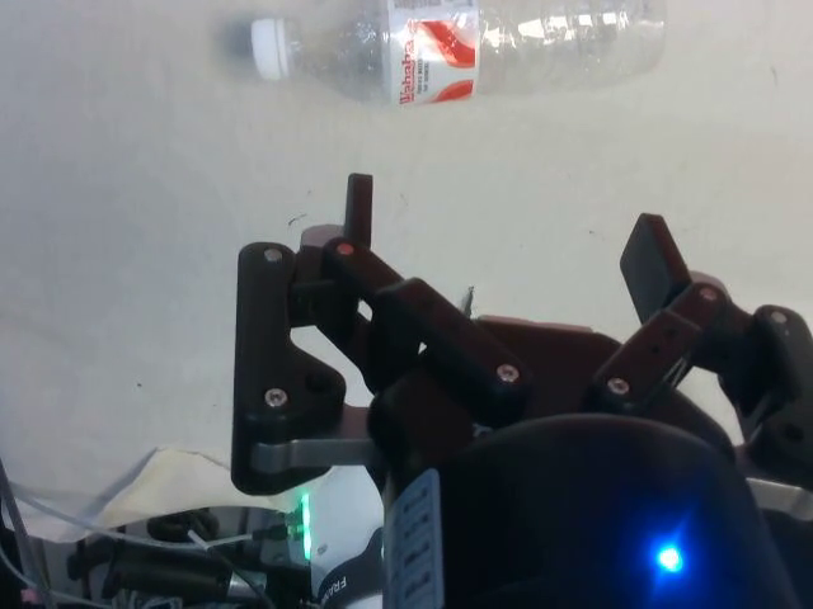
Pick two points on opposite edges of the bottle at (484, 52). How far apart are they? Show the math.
Real size ≈ 22.5 cm
Opposite edges: (253, 52), (661, 52)
Size in pixels = 661 − 253 = 408 px
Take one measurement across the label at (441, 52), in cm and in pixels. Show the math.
Real size ≈ 4.8 cm
Opposite edges: (389, 52), (478, 52)
Size in pixels = 478 − 389 = 89 px
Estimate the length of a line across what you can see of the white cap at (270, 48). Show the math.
Real size ≈ 1.9 cm
Opposite edges: (252, 51), (286, 47)
Size in pixels = √((286 − 252)² + (51 − 47)²) = 34 px
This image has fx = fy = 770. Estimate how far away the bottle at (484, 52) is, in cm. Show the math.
Depth = focal length × real size / size in pixels = 770 × 22.5 / 408 = 42.5 cm
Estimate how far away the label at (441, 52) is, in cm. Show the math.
Depth = focal length × real size / size in pixels = 770 × 4.8 / 89 = 41.5 cm
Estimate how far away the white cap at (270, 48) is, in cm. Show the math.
Depth = focal length × real size / size in pixels = 770 × 1.9 / 34 = 43.0 cm
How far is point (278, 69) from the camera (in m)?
0.426
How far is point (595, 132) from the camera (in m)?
0.537
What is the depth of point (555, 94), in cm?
51.2
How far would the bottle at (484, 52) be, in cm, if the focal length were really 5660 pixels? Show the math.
Depth = focal length × real size / size in pixels = 5660 × 22.5 / 408 = 312.1 cm
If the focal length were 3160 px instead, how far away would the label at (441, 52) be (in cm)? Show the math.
Depth = focal length × real size / size in pixels = 3160 × 4.8 / 89 = 170.4 cm
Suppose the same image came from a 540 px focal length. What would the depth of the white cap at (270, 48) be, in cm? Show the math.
Depth = focal length × real size / size in pixels = 540 × 1.9 / 34 = 30.2 cm
